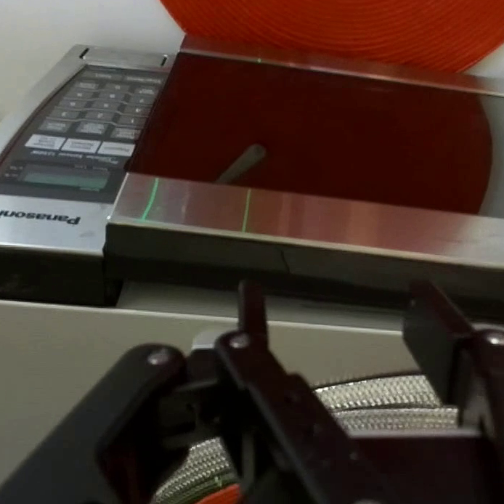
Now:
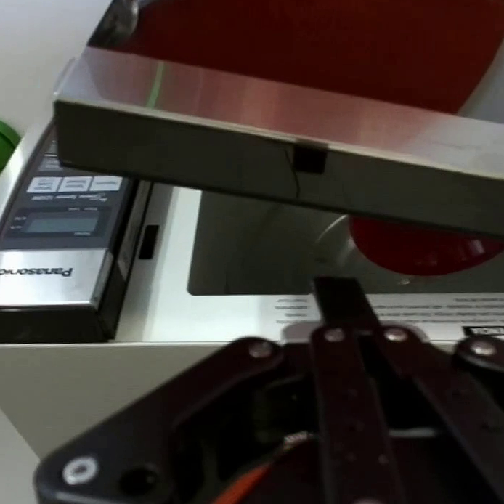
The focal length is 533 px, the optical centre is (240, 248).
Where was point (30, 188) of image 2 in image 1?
[28, 143]
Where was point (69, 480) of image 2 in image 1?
on the gripper
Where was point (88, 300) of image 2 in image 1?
[98, 249]
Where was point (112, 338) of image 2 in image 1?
[114, 304]
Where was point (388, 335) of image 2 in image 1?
on the gripper
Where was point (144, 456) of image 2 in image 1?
on the gripper
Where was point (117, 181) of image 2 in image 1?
[128, 148]
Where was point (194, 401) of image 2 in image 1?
on the gripper
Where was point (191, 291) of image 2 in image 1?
hidden
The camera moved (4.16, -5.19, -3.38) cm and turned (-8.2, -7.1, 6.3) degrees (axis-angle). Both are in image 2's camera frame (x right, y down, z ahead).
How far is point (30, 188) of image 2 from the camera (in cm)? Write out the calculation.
Same point in image 1: (28, 143)
Lens distortion: small
Without the rotation = (28, 143) rotated by (8.2, 7.1, -6.3) degrees = (81, 88)
Disparity in y = 88 − 188 = -100 px
Pixels from centre = 88 − 248 = -160 px
Depth = (focal length × move down − pixels from centre × move ahead) ÷ disparity = (533 × (-5.19) − (-160) × (-3.38)) ÷ (-100) = (-2766.27 − 540.8) ÷ (-100) = -3307.07 ÷ (-100) = 33.1 cm
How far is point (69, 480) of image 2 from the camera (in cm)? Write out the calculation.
Same point in image 1: it moves with the camera, so can't triangulate
Estimated depth ≈ 8.3 cm
